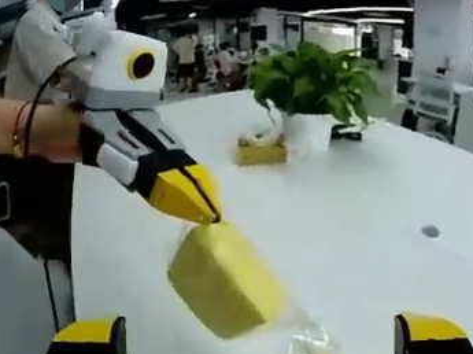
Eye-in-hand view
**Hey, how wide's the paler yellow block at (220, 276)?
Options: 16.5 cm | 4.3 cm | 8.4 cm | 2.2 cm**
8.4 cm

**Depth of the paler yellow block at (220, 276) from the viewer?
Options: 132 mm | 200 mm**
200 mm

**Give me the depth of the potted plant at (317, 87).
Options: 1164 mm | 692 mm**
692 mm

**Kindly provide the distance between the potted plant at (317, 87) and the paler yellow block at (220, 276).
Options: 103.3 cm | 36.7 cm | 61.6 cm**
61.6 cm

